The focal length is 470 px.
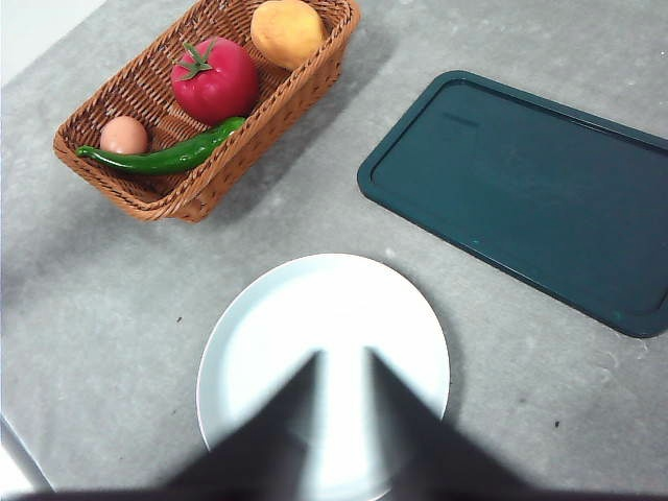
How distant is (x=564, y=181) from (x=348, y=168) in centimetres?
18.5

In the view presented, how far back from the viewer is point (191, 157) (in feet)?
1.468

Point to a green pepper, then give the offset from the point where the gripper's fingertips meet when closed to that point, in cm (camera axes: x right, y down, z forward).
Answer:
(168, 157), offset (-16.7, -11.8, 32.8)

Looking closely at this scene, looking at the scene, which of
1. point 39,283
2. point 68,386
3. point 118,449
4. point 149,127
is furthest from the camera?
point 149,127

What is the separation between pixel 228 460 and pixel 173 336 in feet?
1.152

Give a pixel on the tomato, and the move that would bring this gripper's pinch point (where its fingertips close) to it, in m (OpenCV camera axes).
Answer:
(216,79), offset (-0.117, -0.186, 0.312)

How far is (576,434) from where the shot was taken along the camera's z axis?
0.299m

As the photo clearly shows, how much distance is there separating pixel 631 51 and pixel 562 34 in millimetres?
65

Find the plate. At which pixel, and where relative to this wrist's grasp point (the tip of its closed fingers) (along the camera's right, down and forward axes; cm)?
(325, 334), offset (-1.4, 3.6, 24.0)

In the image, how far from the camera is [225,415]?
1.134ft

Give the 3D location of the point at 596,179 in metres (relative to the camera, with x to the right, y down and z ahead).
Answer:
(0.202, -0.056, 0.376)

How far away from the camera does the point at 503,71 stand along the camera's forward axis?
1.497 ft

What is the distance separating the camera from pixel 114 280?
44.2cm

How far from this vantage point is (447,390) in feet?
1.023

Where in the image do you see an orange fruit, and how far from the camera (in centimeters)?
[284, 31], 45.4 centimeters

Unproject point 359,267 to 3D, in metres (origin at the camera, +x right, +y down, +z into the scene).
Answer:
(0.014, 0.015, 0.371)

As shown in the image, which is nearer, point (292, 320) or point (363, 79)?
point (292, 320)

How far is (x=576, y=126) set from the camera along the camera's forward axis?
0.404 metres

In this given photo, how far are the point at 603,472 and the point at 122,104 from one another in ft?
1.712

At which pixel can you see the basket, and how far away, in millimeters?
[304, 99], 465 millimeters

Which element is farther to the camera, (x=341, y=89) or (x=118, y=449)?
(x=341, y=89)

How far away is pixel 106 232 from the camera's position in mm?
473
